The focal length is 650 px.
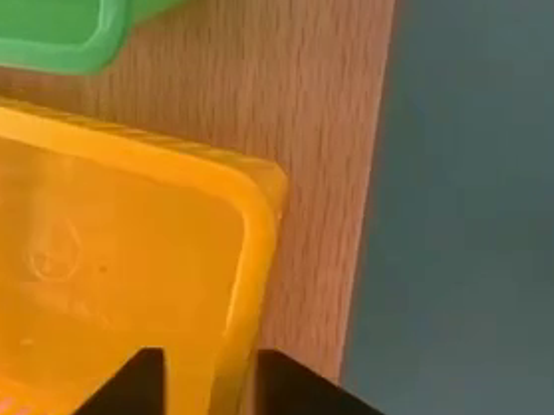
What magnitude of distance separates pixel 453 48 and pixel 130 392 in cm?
23.8

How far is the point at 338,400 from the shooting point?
8.4 centimetres

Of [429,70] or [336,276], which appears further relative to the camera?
[429,70]

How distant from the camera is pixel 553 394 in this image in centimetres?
30.2

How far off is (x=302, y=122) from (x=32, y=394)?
0.377 ft

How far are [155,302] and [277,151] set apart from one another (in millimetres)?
54

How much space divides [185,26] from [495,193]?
18.0 cm

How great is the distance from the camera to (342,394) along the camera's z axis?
86 mm

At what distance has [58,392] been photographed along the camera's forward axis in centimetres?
18.6

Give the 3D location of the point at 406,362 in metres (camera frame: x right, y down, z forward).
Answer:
(0.060, 0.074, 0.319)

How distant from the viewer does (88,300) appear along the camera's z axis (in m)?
0.18

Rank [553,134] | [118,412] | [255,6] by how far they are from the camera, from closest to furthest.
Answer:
[118,412] < [255,6] < [553,134]

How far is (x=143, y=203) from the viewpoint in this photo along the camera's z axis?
172mm

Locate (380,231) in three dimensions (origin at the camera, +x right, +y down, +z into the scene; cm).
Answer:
(4.5, 1.2, 31.0)

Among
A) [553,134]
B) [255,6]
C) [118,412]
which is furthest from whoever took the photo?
[553,134]

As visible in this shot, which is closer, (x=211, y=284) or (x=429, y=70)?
(x=211, y=284)

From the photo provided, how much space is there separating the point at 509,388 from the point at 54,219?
22.3cm

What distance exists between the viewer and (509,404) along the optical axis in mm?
308

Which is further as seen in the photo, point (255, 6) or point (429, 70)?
point (429, 70)

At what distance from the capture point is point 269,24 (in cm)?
15.2

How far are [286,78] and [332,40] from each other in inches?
0.50

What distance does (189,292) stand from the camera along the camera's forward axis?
172 mm

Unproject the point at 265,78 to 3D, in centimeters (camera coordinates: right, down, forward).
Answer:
(-0.4, -3.0, 15.5)
